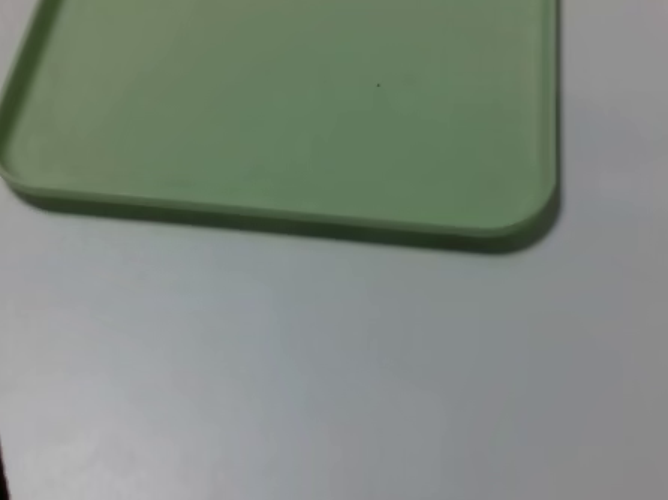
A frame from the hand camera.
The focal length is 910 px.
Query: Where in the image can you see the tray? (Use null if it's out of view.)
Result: (289, 51)
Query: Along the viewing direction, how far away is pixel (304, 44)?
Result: The camera sees pixel (304, 44) at a depth of 0.463 m.
